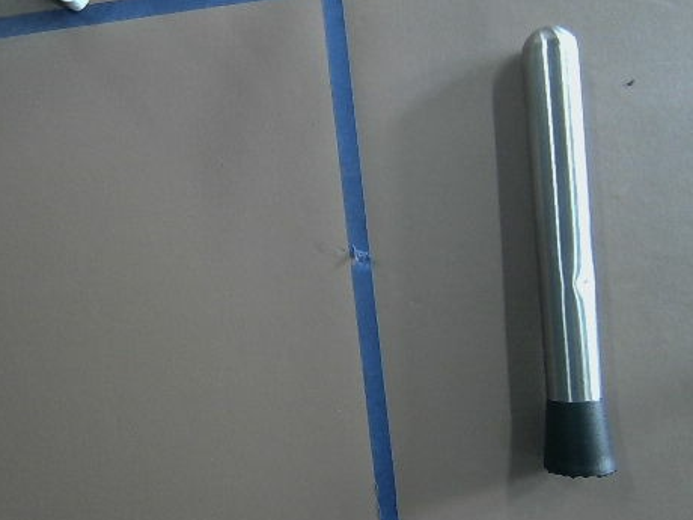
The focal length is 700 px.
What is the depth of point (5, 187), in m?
0.353
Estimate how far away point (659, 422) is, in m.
0.347
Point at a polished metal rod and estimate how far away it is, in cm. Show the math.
Location: (579, 451)
Edges: (541, 29), (581, 475)
Size in pixels = sqrt((581 - 541)^2 + (475 - 29)^2) = 448 px
Real size: about 20.7 cm
Depth = focal length * real size / size in pixels = 700 * 20.7 / 448 = 32.3 cm
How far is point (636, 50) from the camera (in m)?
0.333
